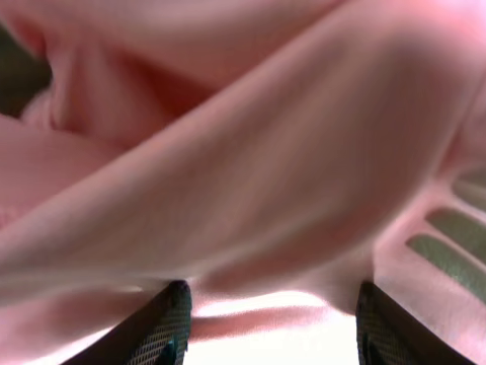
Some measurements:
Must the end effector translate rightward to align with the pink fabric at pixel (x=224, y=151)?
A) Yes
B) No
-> B)
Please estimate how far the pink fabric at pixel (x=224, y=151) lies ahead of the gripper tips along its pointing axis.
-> 6 mm
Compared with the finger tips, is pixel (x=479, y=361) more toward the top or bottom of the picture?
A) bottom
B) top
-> A)
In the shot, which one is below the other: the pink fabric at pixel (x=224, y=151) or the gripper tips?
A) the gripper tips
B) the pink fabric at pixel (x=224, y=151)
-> A)
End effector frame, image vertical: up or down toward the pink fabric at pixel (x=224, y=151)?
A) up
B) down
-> A)
